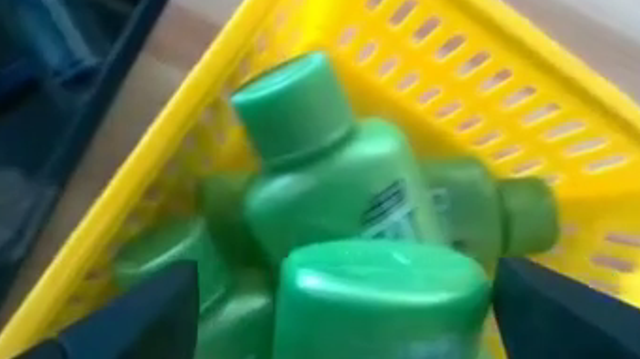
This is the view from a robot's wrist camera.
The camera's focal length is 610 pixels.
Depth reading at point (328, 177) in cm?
Relative to the camera, point (328, 177) sits at a depth of 11.5 cm.
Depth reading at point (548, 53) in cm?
Relative to the camera, point (548, 53) sits at a depth of 12.8 cm.
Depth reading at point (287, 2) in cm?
Relative to the camera, point (287, 2) sits at a depth of 12.4 cm.
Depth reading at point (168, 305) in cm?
Relative to the camera, point (168, 305) sits at a depth of 8.5 cm.
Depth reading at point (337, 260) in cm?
Relative to the camera, point (337, 260) sits at a depth of 10.0 cm.
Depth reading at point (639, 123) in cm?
Relative to the camera, point (639, 123) sits at a depth of 13.3 cm.
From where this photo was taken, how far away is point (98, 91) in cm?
Along the camera's viewing axis, point (98, 91) is 11.7 cm out.
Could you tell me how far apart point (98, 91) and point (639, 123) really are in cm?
distance from point (98, 91) to point (639, 123) is roughly 11.3 cm
